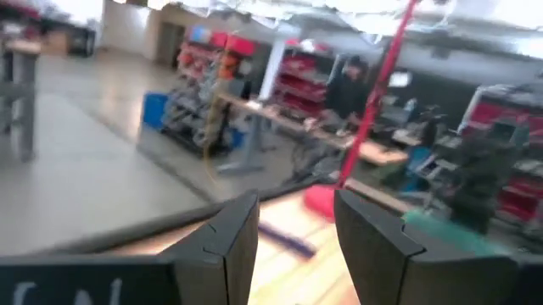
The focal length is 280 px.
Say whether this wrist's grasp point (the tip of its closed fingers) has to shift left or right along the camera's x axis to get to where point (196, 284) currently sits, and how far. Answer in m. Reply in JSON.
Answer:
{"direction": "left", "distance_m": 0.022}

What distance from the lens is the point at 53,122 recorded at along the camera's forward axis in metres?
2.983

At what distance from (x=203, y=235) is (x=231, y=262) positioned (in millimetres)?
11

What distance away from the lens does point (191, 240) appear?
6.6cm

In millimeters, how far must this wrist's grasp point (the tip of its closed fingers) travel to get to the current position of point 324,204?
558

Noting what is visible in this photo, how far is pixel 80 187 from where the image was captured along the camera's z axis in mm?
1982

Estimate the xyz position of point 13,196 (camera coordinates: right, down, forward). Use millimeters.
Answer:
(-1626, 259, 1698)

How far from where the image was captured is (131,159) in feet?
8.691

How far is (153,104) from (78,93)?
1.633 metres

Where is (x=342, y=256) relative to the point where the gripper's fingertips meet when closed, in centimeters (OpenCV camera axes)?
(11.5, 16.6, 39.0)

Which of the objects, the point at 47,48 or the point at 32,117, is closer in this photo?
the point at 32,117

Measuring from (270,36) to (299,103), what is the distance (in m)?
1.397

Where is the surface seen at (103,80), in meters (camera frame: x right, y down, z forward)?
(-3.325, -1.458, 5.307)

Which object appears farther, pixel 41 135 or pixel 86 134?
pixel 86 134

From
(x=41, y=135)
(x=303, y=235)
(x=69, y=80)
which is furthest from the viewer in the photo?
(x=69, y=80)

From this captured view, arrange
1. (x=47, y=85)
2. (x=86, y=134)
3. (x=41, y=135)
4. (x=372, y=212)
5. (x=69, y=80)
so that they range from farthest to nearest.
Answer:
(x=69, y=80) > (x=47, y=85) > (x=86, y=134) > (x=41, y=135) > (x=372, y=212)

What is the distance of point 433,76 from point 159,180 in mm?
3245

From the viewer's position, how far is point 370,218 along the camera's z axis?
0.255ft

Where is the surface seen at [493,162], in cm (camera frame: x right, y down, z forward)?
(38.0, 1.3, 47.0)

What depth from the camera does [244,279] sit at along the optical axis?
7.9cm

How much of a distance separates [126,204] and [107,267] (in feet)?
7.209

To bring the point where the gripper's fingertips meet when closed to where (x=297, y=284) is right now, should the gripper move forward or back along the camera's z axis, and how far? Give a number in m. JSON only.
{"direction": "forward", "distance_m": 0.290}

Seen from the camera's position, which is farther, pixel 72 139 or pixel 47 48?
pixel 47 48

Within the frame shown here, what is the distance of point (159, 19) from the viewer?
18.098 ft

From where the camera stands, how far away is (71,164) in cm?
225.3

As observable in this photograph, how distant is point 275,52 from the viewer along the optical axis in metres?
5.059

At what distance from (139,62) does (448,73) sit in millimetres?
5546
